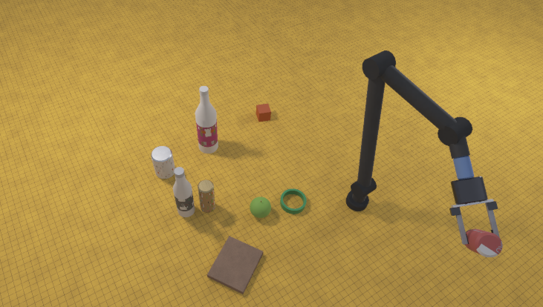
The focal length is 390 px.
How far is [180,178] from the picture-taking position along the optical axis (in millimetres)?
1187

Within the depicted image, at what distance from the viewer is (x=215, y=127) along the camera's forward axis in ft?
4.701

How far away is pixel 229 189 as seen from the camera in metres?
1.427

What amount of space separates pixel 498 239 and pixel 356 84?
1028mm

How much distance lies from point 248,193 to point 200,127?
29.3 cm

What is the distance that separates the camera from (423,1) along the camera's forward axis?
234.9 cm

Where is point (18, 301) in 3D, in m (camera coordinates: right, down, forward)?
(-0.748, 0.439, 1.121)

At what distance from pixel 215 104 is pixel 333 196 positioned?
64.9 cm

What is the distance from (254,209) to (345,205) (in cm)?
33.9

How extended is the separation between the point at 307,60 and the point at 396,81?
0.942 meters

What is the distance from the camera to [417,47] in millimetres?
2062

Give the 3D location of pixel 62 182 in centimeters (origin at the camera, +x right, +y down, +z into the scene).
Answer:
(-75.9, 10.4, 139.0)

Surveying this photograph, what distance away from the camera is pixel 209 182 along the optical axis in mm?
1279

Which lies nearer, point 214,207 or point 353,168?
point 214,207

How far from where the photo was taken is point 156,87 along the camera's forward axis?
68.28 inches

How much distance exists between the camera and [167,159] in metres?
1.357

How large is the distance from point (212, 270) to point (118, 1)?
166.3 centimetres

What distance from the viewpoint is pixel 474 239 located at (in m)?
1.000

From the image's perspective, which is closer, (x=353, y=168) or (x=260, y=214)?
(x=260, y=214)

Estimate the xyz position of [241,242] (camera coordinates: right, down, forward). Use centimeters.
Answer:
(-9.8, 29.2, 127.7)
